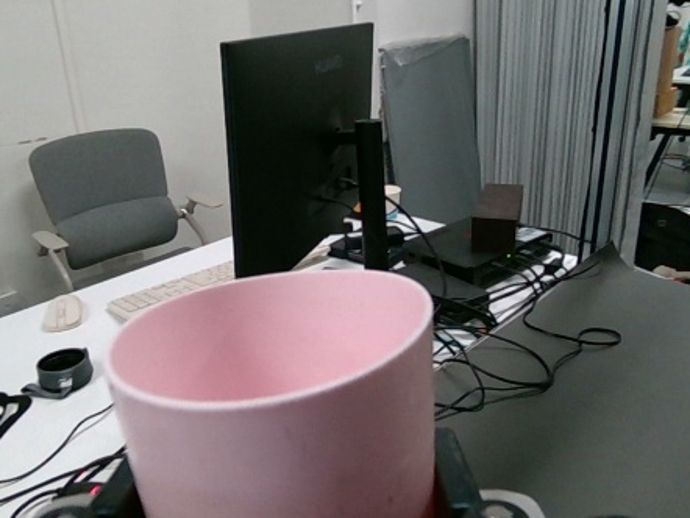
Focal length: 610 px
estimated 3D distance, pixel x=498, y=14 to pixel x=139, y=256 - 166 cm
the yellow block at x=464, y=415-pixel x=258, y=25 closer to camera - no yellow block in view
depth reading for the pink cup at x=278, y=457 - 10 cm
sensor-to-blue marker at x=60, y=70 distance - not in frame
